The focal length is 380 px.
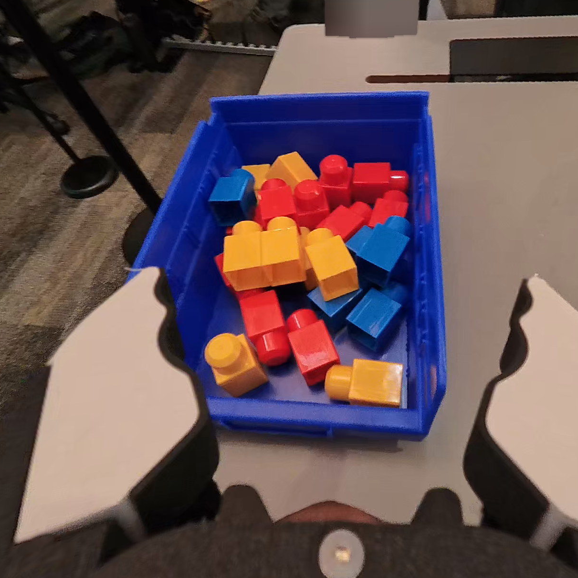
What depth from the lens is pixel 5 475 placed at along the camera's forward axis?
2.71 inches

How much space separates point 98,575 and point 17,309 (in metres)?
1.700

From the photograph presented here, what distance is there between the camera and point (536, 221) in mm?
358

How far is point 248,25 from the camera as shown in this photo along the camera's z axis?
231.8 centimetres

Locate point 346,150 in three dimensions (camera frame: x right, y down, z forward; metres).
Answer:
(0.065, -0.148, 0.402)

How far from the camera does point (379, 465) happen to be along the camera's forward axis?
27.9 cm

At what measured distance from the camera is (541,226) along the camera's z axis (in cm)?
35.4

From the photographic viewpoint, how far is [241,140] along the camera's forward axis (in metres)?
0.421

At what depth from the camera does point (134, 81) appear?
2.212m

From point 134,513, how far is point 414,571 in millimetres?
42

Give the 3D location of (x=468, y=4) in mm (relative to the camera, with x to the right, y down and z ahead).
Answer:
(1021, -1598, 2021)

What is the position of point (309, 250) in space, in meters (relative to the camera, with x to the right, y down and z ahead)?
(0.021, -0.032, 0.316)

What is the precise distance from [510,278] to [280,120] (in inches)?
10.80

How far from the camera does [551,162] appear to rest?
39.3 centimetres

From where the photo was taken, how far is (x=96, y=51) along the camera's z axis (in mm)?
2298

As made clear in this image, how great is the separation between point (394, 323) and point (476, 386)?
3.25 inches
